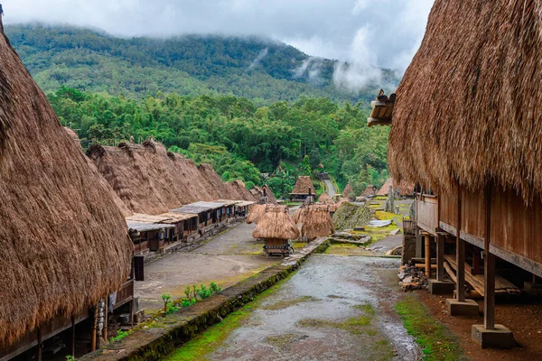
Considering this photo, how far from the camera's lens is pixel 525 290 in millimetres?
9469

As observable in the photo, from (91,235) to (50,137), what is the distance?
1.91 metres

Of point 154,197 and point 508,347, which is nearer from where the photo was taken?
point 508,347

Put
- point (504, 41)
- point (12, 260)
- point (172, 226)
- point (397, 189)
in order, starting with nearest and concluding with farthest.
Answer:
point (504, 41) < point (12, 260) < point (172, 226) < point (397, 189)

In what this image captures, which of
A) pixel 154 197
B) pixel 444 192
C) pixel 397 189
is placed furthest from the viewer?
pixel 397 189

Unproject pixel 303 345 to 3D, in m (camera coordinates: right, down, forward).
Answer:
(0.58, 2.91, 7.84)

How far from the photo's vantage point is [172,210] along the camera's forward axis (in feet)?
80.2

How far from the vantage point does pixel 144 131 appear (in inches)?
2237

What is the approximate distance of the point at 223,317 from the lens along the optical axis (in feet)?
30.7

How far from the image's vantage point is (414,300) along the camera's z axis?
1080 cm

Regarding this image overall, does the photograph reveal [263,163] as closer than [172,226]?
No

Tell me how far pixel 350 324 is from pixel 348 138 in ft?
234

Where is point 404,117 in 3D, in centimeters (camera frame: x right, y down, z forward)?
(236, -111, 786)

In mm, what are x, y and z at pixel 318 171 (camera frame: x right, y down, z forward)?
(7819, -1564, 73312)

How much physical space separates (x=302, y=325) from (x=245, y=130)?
6184 centimetres

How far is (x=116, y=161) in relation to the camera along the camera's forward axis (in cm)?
2194

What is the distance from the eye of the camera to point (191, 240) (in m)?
26.3

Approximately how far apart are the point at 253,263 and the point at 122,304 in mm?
9843

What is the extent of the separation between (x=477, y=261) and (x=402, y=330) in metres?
2.83

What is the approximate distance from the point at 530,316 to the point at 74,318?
8668mm

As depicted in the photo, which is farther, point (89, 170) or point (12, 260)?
point (89, 170)

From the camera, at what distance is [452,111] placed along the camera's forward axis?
5.61 metres

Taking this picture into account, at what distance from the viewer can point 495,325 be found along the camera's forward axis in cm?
730
